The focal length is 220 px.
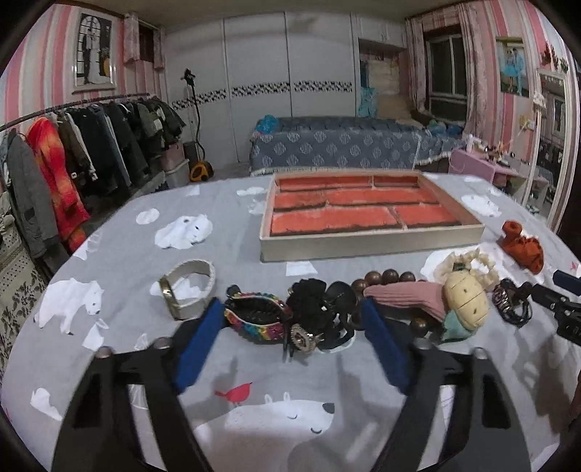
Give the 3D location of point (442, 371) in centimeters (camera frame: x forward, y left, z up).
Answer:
(5.2, -5.1, -4.5)

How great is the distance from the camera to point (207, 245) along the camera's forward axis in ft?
1.019

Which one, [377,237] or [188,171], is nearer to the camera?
[377,237]

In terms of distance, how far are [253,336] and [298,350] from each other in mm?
40

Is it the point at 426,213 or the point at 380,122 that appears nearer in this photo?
the point at 426,213

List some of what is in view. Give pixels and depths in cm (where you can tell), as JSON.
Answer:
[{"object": "rainbow bracelet", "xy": [254, 320]}, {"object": "bed", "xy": [338, 145], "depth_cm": 144.5}, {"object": "silver bangle", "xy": [187, 292]}, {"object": "metal charm", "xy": [303, 339], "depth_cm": 14.2}, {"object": "clothes rack", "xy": [73, 156]}]

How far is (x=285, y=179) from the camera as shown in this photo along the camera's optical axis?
453mm

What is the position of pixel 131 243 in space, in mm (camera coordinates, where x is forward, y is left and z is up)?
(323, 281, -8)

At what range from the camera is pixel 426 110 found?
8.410 ft

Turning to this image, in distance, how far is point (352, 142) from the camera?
1.437m

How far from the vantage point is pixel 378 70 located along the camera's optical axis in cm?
267.6

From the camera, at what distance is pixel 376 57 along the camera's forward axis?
8.471 ft

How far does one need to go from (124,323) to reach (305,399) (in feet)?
0.688

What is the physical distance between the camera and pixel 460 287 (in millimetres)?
151

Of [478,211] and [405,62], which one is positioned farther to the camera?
[405,62]

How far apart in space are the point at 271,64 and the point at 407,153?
8.182 feet

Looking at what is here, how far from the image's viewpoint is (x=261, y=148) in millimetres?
1418
